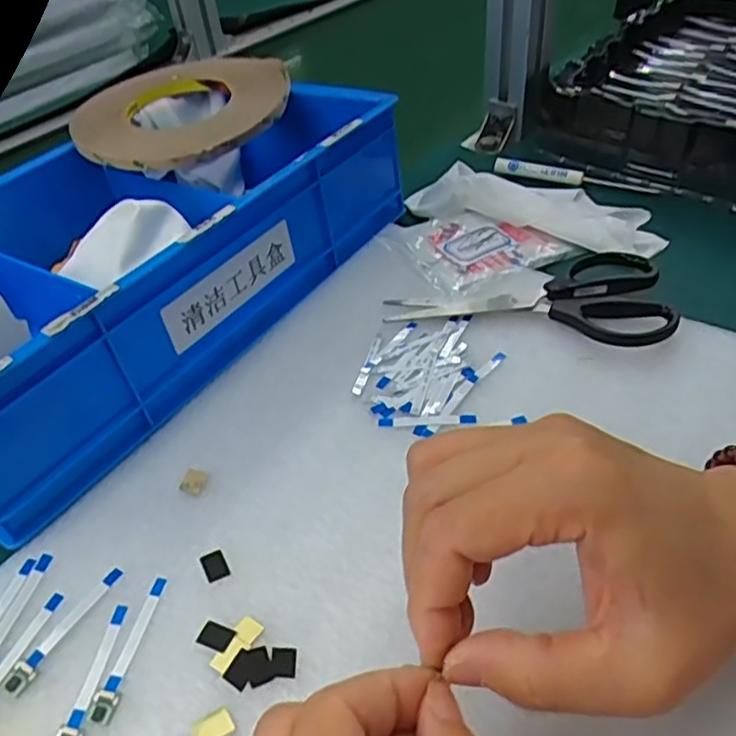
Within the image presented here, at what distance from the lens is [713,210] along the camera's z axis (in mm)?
478

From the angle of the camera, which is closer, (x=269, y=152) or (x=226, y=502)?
(x=226, y=502)

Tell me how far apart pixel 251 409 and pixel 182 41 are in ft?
2.17

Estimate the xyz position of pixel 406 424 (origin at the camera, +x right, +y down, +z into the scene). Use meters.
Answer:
(0.020, 0.029, 0.346)

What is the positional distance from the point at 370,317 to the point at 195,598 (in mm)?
192

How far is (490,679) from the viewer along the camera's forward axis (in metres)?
0.20

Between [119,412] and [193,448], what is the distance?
0.04 m

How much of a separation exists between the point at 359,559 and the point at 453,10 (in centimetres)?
53.3

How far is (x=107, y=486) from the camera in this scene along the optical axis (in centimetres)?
33.7

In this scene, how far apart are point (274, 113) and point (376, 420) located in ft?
0.81

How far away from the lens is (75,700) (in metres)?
0.26

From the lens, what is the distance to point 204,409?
0.37 m

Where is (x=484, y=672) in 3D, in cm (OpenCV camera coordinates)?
(3.4, 9.0, 19.6)

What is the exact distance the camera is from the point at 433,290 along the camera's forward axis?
0.42 metres

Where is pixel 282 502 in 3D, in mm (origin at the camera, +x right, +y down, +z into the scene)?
(-42, 65, 323)

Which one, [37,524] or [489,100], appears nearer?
[37,524]

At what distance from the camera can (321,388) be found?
0.37 meters

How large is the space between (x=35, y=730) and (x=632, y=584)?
0.736 ft

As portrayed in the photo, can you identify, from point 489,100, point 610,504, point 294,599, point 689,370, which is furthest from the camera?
point 489,100

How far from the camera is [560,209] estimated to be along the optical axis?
481 millimetres

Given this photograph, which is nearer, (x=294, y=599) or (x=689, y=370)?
(x=294, y=599)

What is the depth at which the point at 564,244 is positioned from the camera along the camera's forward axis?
0.45 meters

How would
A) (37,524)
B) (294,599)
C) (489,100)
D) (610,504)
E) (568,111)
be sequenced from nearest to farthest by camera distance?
(610,504)
(294,599)
(37,524)
(568,111)
(489,100)
